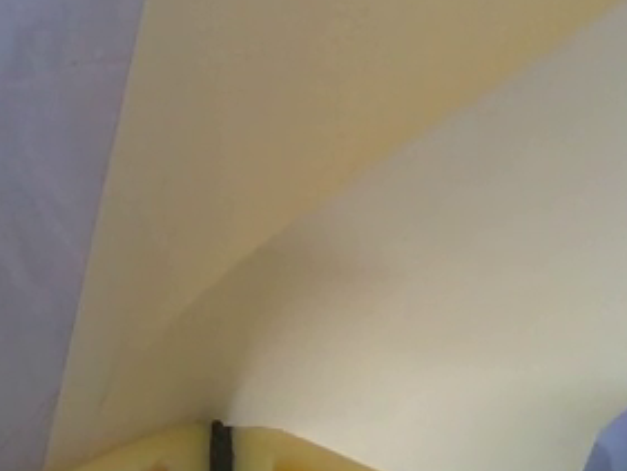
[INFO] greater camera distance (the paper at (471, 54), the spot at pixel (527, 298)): the spot at pixel (527, 298)
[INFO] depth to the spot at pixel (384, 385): 11.3 cm
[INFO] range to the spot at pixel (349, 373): 10.7 cm
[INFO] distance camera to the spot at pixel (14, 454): 7.9 cm
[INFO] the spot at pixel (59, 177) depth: 7.2 cm
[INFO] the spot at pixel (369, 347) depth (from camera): 10.8 cm
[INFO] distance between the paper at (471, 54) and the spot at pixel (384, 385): 4.2 cm
